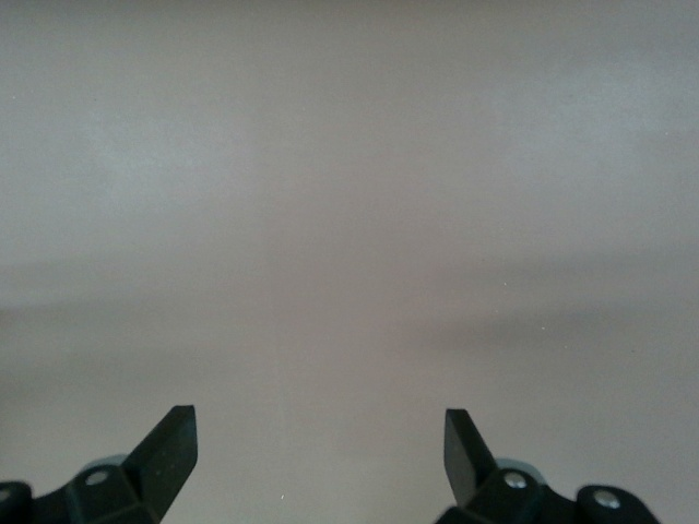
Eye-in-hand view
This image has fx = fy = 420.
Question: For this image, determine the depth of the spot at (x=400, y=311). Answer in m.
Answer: Roughly 0.548 m from the viewpoint.

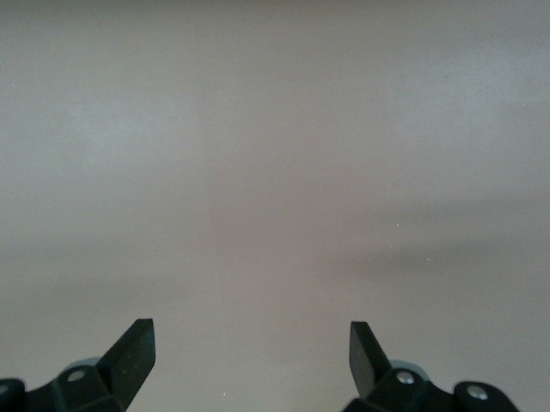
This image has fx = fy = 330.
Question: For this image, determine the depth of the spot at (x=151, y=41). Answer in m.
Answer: Roughly 0.501 m from the viewpoint.

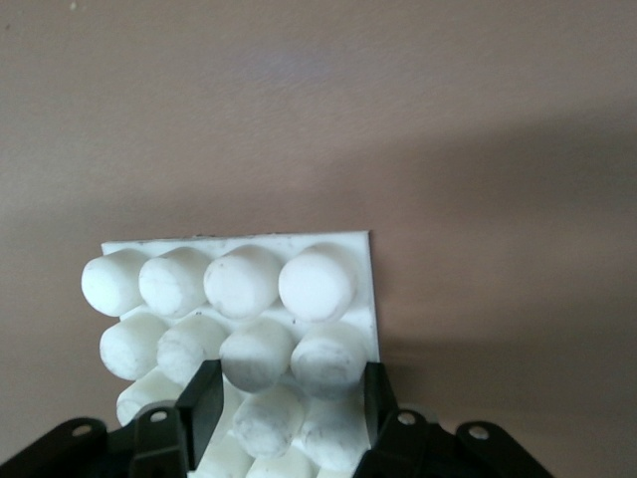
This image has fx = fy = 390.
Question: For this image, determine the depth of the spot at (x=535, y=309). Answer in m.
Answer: Roughly 0.134 m from the viewpoint.

